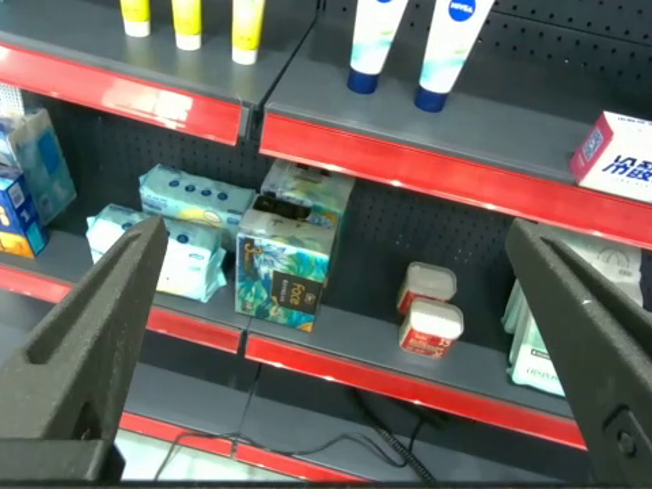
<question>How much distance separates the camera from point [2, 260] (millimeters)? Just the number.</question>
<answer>718</answer>
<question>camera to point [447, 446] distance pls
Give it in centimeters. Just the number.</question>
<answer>102.4</answer>
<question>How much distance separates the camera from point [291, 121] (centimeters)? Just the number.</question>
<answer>43.8</answer>
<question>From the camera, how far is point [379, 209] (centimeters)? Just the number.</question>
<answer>87.0</answer>
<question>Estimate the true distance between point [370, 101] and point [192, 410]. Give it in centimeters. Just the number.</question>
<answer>79.0</answer>
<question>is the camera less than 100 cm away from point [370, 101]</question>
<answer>yes</answer>
